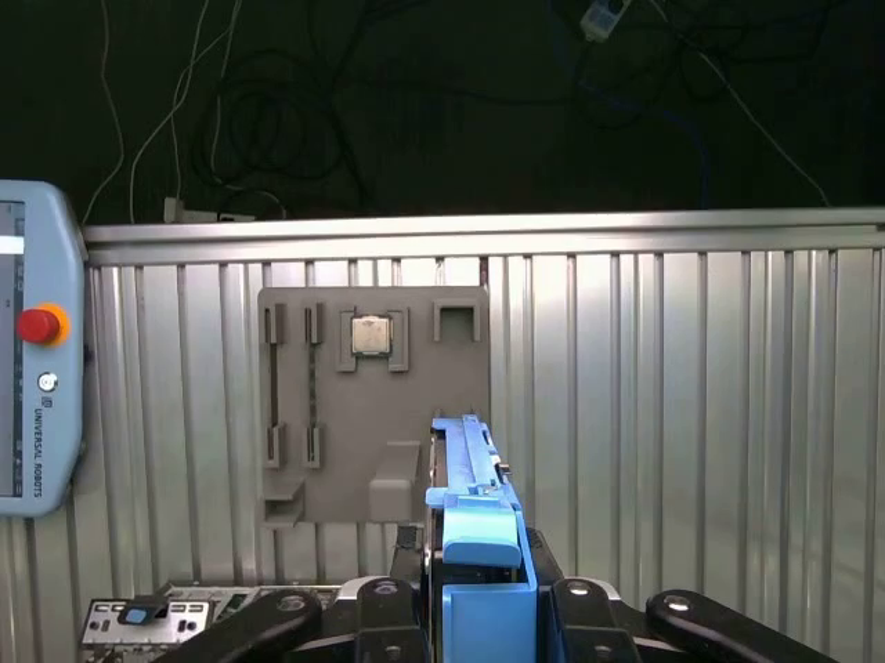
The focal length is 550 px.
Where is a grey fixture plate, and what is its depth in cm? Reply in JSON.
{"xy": [371, 413], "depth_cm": 49.7}
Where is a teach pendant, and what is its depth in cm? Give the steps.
Location: (31, 373)
Opposite edges: (43, 183), (43, 514)
Size in pixels = 514 - 183 = 331 px
True size ≈ 29.2 cm
Distance from the camera = focal length · true size / size in pixels = 550 · 29.2 / 331 = 48.5 cm
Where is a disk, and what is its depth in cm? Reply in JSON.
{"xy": [470, 484], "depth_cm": 15.0}
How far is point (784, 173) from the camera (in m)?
1.323
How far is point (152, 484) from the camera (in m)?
0.517
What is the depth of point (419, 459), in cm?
46.7
